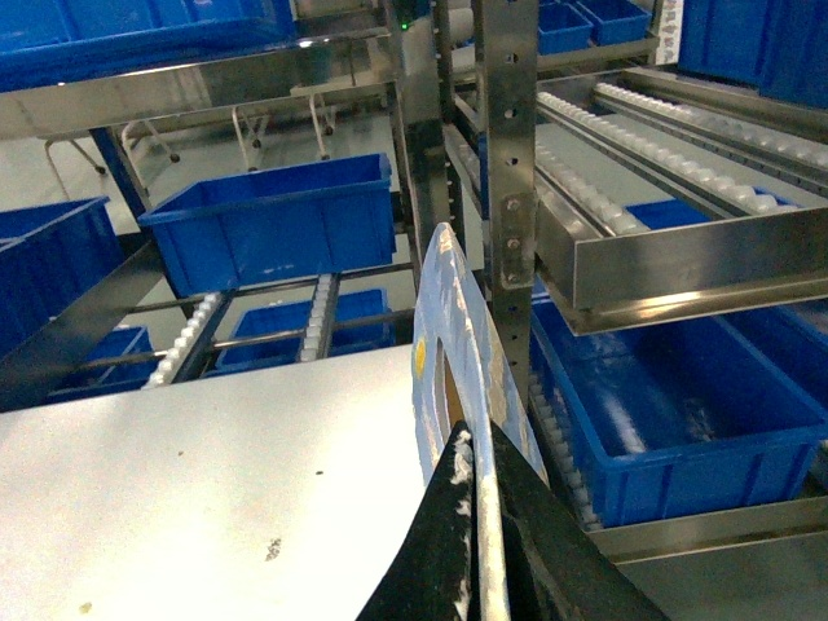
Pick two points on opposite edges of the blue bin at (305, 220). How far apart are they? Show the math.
Real span ≈ 45.6 cm
Edges: (158, 243), (390, 207)
Span in the image = sqrt((390 - 158)^2 + (243 - 207)^2) = 235 px
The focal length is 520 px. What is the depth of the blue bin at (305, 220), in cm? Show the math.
Distance from the camera = focal length * real span / span in the image = 520 * 45.6 / 235 = 100.9 cm
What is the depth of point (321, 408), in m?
0.567
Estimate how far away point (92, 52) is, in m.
0.447
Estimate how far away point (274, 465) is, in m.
0.513
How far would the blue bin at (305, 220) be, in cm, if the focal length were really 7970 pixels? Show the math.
Distance from the camera = focal length * real span / span in the image = 7970 * 45.6 / 235 = 1546.5 cm
